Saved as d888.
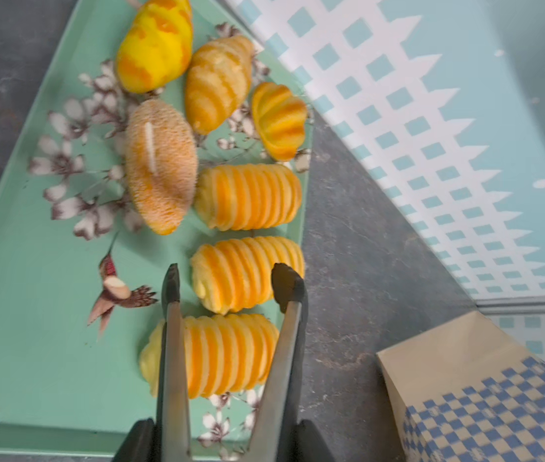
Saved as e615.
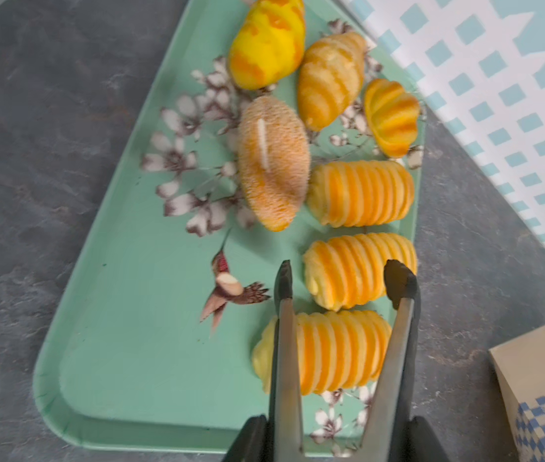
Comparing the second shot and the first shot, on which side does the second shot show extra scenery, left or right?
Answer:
Left.
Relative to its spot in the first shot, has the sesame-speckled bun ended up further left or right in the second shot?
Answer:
Right.
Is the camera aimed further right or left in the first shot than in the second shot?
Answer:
Right.
